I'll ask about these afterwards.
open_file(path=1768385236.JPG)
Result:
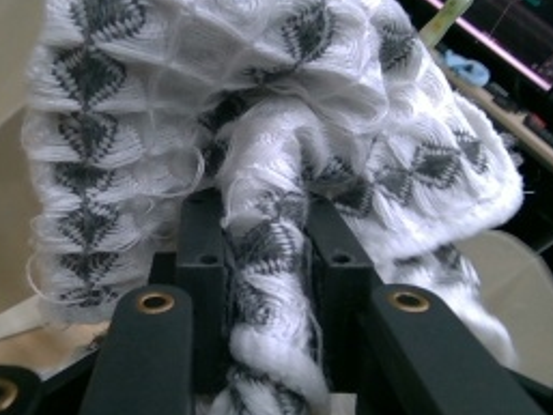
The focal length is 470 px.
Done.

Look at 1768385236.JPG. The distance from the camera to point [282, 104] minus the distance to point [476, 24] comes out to -1.692 meters.
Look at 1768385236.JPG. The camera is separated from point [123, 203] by 0.090 meters.
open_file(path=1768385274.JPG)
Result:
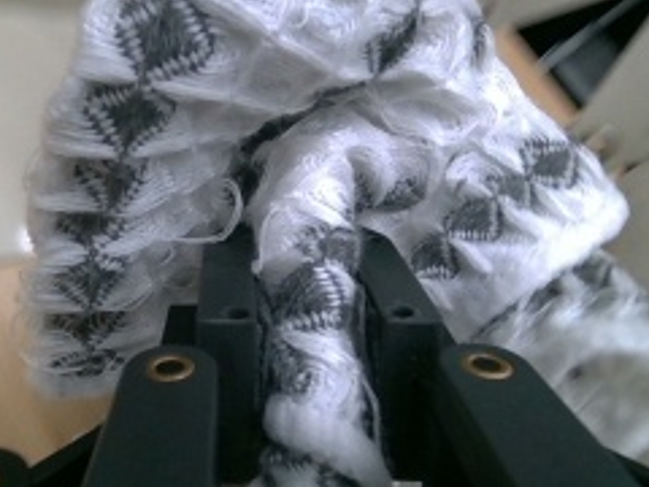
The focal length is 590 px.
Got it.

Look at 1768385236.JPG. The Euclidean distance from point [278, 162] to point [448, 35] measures 1.934 meters.
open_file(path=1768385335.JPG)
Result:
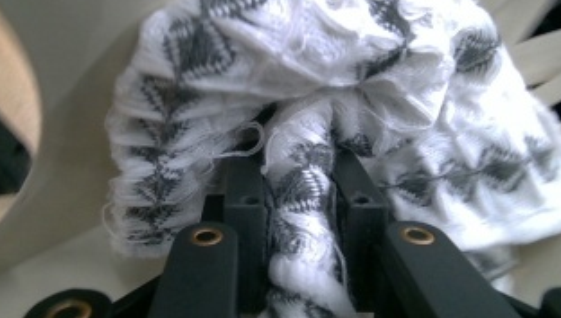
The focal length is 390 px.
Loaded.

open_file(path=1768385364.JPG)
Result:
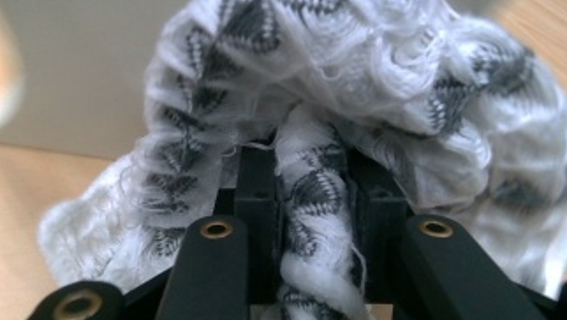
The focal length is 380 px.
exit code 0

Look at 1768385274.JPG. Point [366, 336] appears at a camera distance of 0.085 meters.
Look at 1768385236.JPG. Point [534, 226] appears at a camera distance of 1.815 meters.
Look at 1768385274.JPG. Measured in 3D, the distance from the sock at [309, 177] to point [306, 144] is 0.006 meters.
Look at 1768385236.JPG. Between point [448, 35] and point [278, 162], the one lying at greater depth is point [448, 35].
